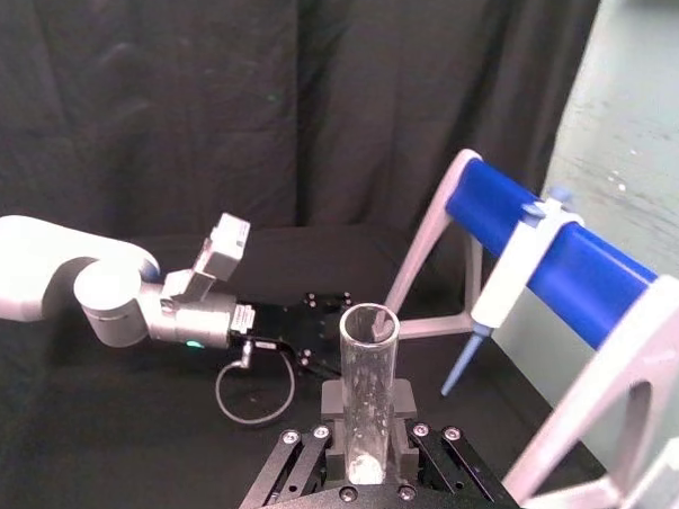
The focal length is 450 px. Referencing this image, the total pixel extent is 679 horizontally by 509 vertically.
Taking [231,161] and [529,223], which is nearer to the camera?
[529,223]

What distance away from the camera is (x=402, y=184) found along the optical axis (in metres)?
0.902

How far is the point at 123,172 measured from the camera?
2.505 feet

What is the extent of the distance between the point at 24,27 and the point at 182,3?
0.225 m

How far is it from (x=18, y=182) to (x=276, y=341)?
1.949ft

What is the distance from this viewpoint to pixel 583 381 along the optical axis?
1.092ft

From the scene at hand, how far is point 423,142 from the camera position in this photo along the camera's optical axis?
2.810 feet

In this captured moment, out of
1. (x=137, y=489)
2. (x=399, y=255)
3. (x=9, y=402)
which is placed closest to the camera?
(x=137, y=489)

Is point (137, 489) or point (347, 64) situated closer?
point (137, 489)

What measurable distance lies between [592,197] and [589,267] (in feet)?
1.765

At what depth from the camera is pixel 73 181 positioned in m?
0.752

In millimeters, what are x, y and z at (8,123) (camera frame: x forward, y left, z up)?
(684, 521, 207)

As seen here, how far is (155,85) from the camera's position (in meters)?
0.696

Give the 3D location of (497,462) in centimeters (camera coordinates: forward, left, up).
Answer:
(48.6, -17.3, -22.9)

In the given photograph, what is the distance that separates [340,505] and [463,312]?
2.059 ft

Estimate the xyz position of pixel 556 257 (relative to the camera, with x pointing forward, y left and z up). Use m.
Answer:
(0.384, -0.187, -0.002)

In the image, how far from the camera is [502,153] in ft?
2.818

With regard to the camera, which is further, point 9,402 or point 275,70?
point 9,402

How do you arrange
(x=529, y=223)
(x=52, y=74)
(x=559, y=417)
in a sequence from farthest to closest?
(x=52, y=74), (x=529, y=223), (x=559, y=417)

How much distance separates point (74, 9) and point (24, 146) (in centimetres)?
23.7

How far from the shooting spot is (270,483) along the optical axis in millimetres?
115

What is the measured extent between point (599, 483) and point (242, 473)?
36.5cm

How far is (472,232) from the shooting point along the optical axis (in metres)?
0.493
